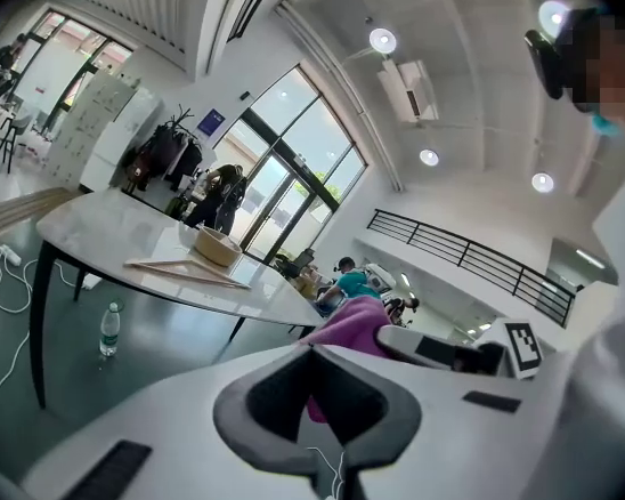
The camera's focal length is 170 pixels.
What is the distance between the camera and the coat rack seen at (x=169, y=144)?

The depth is 175.7 cm.

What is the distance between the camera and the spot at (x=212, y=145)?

The depth is 269.9 cm.

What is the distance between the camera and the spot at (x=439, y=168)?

The depth is 483.2 cm.

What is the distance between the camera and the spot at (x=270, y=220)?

The depth is 432.1 cm.

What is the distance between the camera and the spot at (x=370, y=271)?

The depth is 193.9 cm.

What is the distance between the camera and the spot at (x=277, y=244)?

The depth is 461.3 cm.

